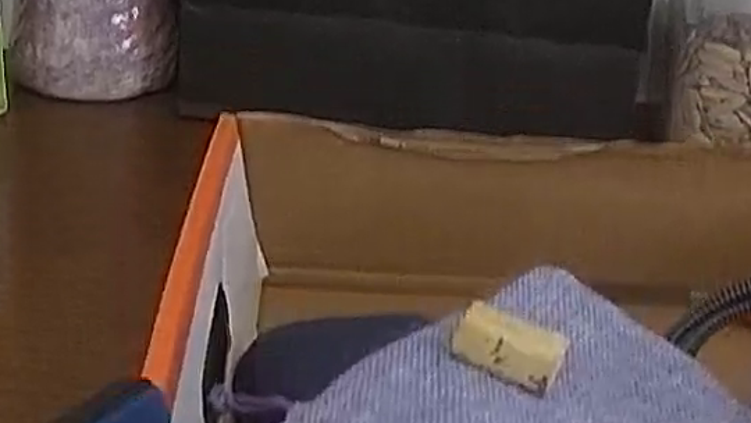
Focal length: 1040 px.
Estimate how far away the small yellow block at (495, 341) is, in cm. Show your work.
Real size ≈ 3.4 cm
Edges: (452, 322), (560, 370)
Size in the image = √((560 − 452)² + (370 − 322)²) = 118 px
Distance from the camera = focal length × real size ÷ size in the image = 1040 × 3.4 ÷ 118 = 30.0 cm
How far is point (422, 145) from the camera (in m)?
0.391
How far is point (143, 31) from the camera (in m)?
0.571
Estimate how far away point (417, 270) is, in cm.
41.1
